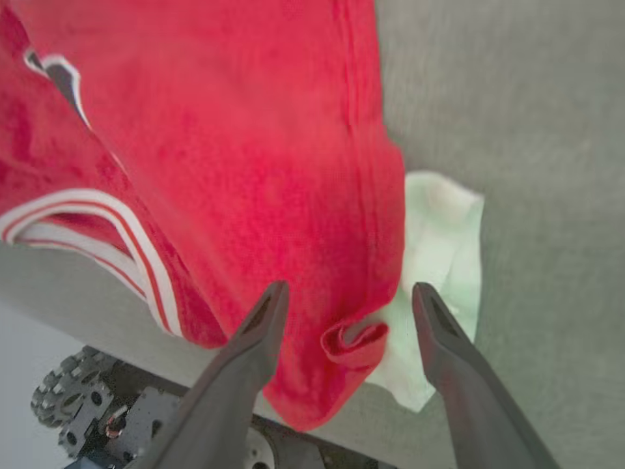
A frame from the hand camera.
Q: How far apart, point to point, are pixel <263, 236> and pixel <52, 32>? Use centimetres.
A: Somewhere around 19.3 centimetres.
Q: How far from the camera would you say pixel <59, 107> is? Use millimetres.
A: 239 millimetres.
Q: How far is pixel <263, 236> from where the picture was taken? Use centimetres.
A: 19.1 centimetres, roughly.
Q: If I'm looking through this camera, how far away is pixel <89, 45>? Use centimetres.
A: Somewhere near 21.7 centimetres.
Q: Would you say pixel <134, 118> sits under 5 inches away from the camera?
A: No.
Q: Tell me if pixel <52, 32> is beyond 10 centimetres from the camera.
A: Yes.
